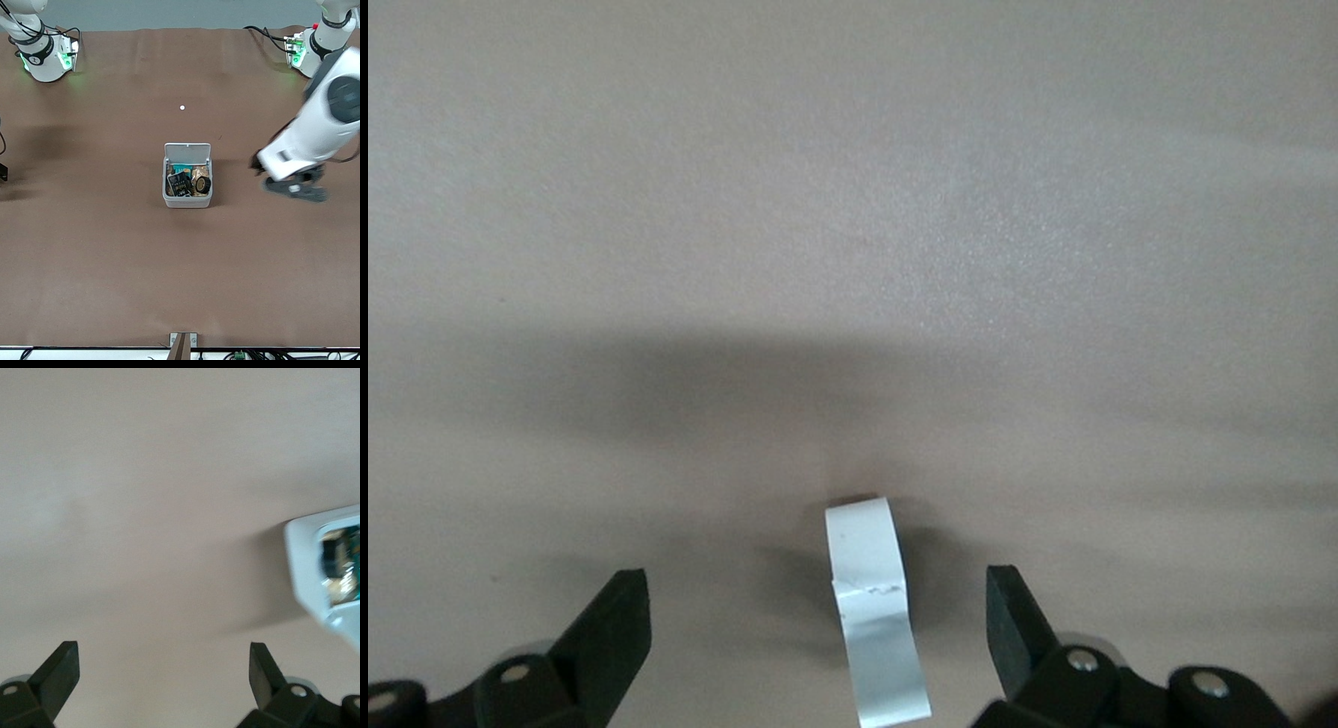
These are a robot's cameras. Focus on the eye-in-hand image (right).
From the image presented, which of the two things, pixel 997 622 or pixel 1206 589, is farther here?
pixel 1206 589

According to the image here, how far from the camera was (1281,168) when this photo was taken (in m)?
0.159

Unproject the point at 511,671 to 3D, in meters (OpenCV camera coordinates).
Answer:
(-0.062, 0.054, 0.104)

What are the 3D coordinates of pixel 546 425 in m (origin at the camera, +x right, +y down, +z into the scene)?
(-0.088, 0.017, 0.166)

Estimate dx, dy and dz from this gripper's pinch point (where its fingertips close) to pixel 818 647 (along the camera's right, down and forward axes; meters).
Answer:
(0.000, 0.023, 0.008)

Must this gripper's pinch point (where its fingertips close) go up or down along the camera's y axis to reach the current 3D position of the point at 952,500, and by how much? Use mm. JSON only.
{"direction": "up", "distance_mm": 21}

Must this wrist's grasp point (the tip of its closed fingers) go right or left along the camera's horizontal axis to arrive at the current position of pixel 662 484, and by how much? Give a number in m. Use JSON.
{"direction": "left", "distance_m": 0.045}

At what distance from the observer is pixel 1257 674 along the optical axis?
6.86 inches

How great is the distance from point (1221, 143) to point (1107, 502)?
0.104 metres

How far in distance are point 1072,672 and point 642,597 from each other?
0.100 m

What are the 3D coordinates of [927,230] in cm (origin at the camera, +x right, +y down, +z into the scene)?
(1.9, -3.7, 16.1)

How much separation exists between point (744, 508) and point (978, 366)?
0.078 m

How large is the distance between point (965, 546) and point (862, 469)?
3.8 cm

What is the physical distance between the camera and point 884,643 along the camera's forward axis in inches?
5.98

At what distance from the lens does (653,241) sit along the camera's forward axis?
0.161 m

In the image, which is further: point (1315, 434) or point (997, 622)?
point (1315, 434)

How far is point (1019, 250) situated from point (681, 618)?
0.143m

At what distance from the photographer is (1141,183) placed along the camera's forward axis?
0.522 feet

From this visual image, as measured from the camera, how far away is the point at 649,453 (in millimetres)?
167

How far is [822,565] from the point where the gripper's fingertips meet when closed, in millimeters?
8

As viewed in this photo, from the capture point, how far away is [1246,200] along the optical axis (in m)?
0.160

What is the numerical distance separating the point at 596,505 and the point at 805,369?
7.2cm

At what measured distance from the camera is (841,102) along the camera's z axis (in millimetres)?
157

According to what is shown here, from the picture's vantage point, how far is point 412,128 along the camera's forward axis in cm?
15.8
